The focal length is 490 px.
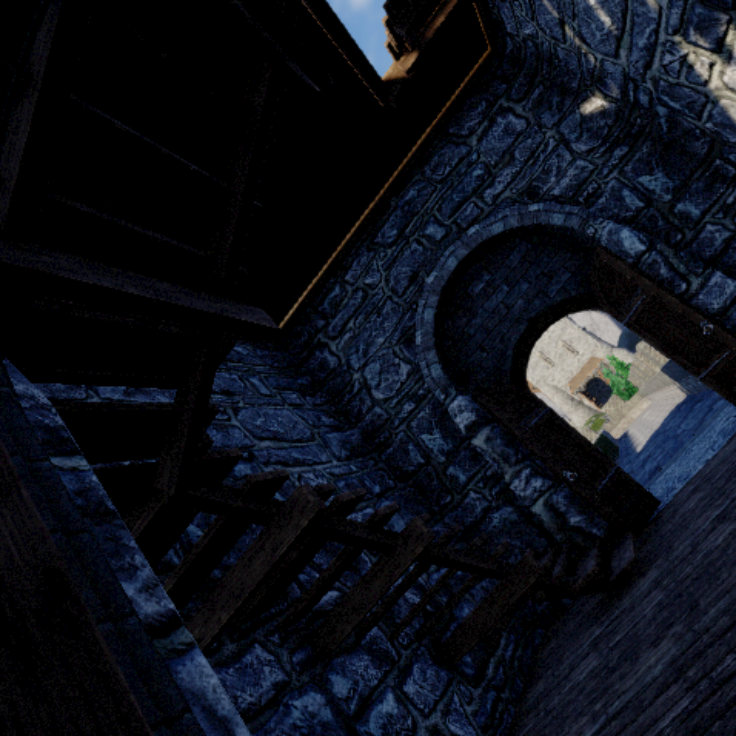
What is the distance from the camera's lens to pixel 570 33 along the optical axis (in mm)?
5586

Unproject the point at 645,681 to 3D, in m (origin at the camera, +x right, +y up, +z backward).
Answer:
(1.66, -1.85, -2.93)

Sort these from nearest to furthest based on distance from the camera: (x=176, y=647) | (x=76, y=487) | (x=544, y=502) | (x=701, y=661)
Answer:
(x=176, y=647)
(x=76, y=487)
(x=701, y=661)
(x=544, y=502)

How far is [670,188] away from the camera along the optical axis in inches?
236

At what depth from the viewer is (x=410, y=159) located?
7643 millimetres

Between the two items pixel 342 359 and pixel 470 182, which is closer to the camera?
pixel 470 182

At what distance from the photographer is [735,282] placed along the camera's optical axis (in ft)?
17.9

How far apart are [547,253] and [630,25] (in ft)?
9.81

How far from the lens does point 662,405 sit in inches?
774

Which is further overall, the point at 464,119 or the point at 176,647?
the point at 464,119

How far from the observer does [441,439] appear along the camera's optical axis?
7.22 metres

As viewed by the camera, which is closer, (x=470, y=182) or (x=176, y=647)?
(x=176, y=647)

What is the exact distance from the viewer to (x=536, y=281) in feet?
23.3

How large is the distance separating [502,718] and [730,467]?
10.6 ft

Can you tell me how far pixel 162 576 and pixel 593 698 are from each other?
10.1 feet

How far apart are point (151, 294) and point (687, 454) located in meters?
7.66

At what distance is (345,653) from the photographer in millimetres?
4071

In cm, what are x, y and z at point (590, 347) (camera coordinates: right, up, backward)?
(2954, 290, -6272)

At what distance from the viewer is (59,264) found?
182cm

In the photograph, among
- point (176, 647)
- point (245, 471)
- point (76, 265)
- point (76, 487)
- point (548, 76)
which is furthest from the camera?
point (548, 76)

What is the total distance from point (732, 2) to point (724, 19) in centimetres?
21

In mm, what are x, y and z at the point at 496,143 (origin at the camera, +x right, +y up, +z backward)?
(1972, 3426, -7148)

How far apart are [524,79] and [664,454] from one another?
288 inches
